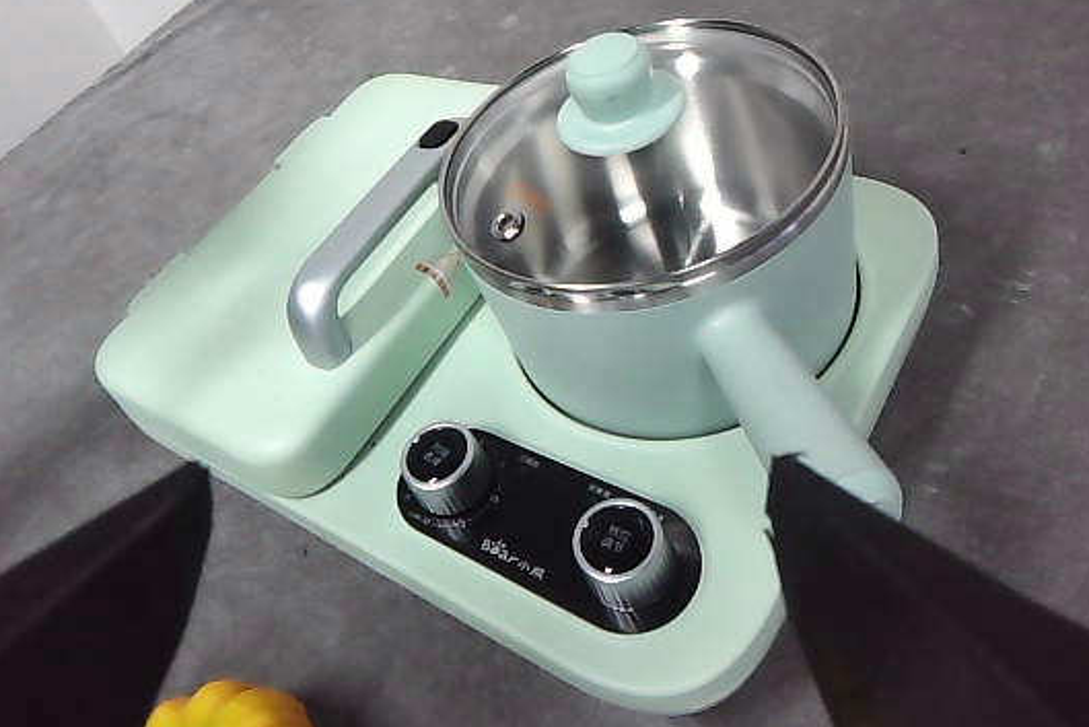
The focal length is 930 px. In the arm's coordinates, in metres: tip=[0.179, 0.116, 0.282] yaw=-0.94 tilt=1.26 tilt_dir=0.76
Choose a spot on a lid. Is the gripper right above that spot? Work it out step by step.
Lid: pixel (637, 169)
Spot straight below the gripper: below the picture
Gap right in the picture ≈ 0.017 m
Gap up in the picture ≈ 0.213 m
Picture right, in the arm's axes = (cos(yaw), sin(yaw)) = (cos(-0.94), sin(-0.94)) = (0.590, -0.808)
Picture up, in the arm's axes = (-sin(yaw), cos(yaw)) = (0.808, 0.590)
Move = gap right × picture right + gap up × picture up = 0.017 × (0.590, -0.808) + 0.213 × (0.808, 0.590) = (0.182, 0.112) m
Goal = tip + move = (0.179, 0.116) + (0.182, 0.112) = (0.361, 0.228) m
Distance to move = √(0.182² + 0.112²) = 0.214 m
Lined up (within 0.02 m)? 0.214 ≥ 0.02, so no
